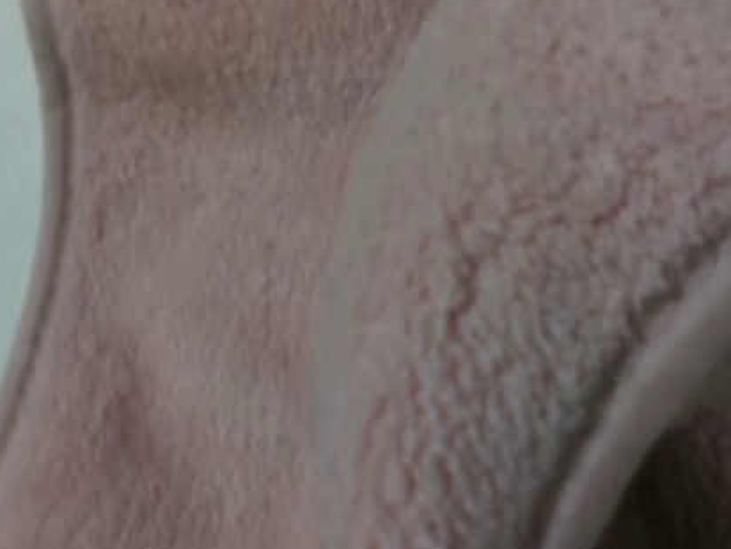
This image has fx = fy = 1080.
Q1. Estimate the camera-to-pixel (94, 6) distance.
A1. about 0.213 meters

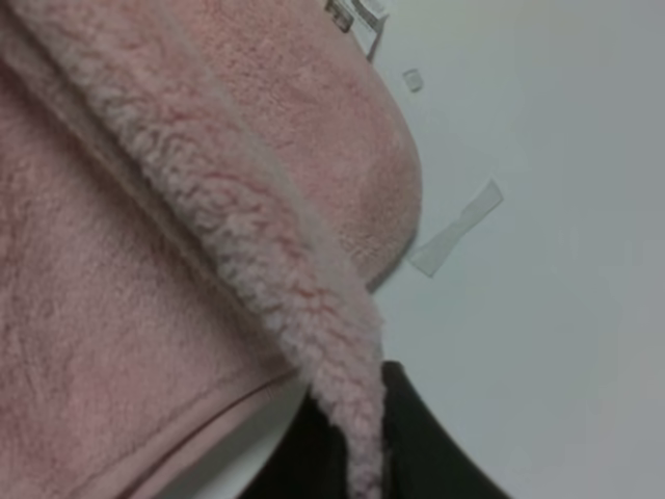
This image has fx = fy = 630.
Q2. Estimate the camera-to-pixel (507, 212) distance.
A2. about 0.214 meters

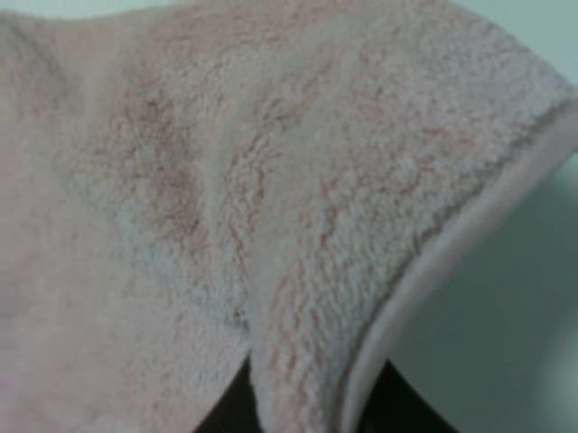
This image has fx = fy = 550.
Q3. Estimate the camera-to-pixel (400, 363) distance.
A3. about 0.180 meters

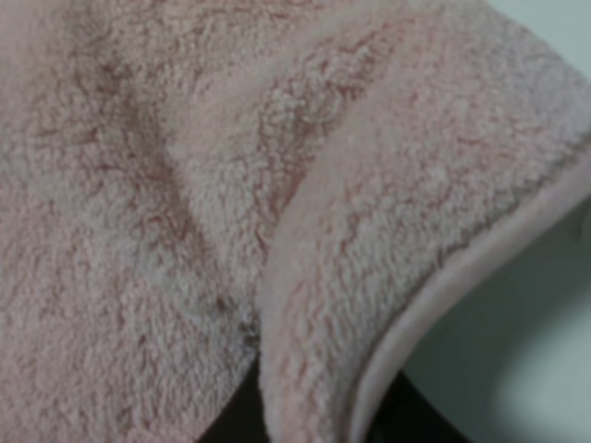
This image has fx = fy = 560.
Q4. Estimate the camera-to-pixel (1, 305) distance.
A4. about 0.126 meters

